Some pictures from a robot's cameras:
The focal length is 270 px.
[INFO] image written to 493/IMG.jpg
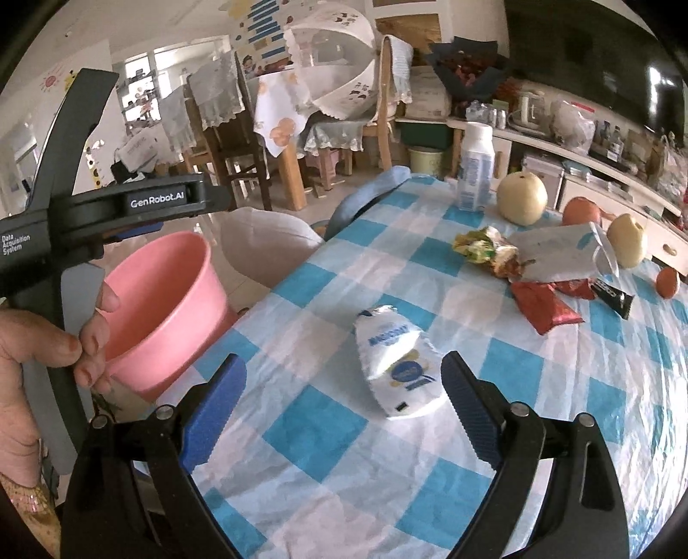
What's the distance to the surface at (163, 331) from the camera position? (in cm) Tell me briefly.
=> The scene depth at the surface at (163, 331) is 18.4 cm.
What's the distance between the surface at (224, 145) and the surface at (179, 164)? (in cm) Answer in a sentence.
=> The surface at (224, 145) and the surface at (179, 164) sit about 208.6 cm from each other.
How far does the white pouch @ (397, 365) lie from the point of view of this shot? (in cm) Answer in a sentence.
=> The estimated depth of the white pouch @ (397, 365) from the camera is 18.1 cm.
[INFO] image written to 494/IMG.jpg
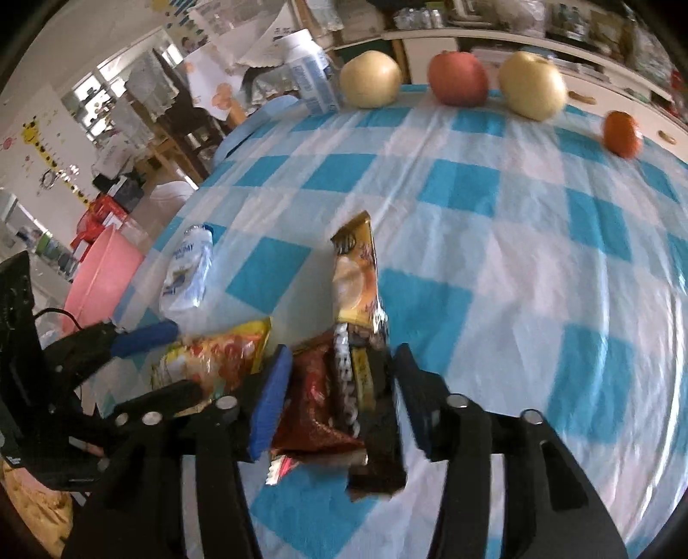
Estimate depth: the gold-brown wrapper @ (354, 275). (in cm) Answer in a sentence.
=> Looking through the camera, the gold-brown wrapper @ (354, 275) is about 14.2 cm away.
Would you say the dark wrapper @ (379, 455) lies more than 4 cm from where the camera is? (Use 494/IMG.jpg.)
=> yep
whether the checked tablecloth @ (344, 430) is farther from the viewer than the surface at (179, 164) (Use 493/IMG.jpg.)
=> nope
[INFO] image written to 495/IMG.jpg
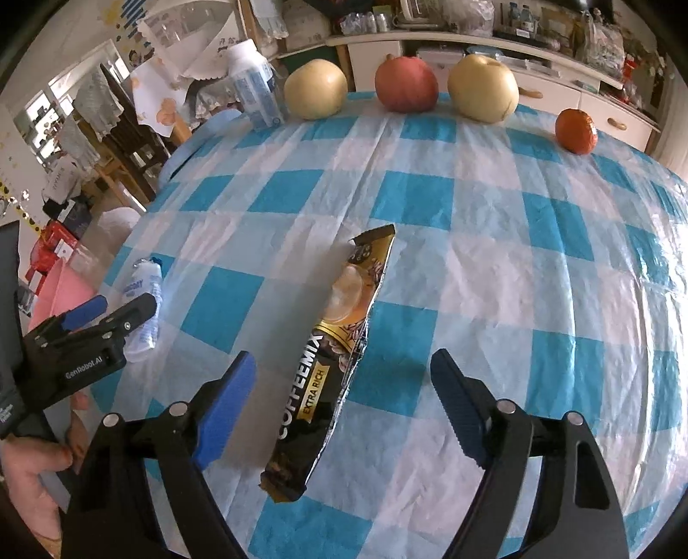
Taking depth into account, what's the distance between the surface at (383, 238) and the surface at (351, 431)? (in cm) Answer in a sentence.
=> The surface at (351, 431) lies at a distance from the surface at (383, 238) of about 10.2 cm.
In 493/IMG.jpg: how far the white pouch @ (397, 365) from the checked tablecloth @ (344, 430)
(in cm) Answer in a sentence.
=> The checked tablecloth @ (344, 430) lies at a distance from the white pouch @ (397, 365) of about 6.0 cm.
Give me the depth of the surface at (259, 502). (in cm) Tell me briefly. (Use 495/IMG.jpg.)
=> The scene depth at the surface at (259, 502) is 10.0 cm.
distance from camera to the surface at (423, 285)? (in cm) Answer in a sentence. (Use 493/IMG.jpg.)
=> Seen from the camera, the surface at (423, 285) lies at a depth of 25.8 cm.
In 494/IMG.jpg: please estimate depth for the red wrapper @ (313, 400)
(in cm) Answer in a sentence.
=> Seen from the camera, the red wrapper @ (313, 400) lies at a depth of 10.6 cm.
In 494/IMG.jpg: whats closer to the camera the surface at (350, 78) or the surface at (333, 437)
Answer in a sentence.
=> Between the surface at (350, 78) and the surface at (333, 437), the lens is nearest to the surface at (333, 437).
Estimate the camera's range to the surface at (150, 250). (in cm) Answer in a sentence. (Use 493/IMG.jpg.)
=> The camera is separated from the surface at (150, 250) by 30.0 cm.
